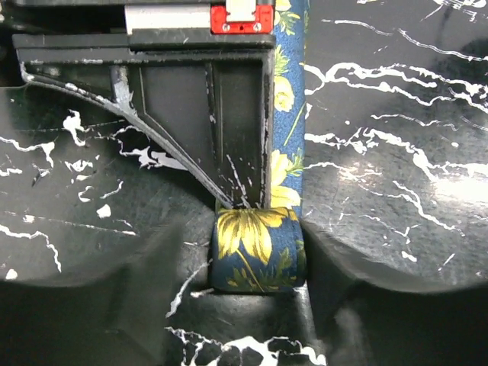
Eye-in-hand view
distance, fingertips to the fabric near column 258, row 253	2.7 cm
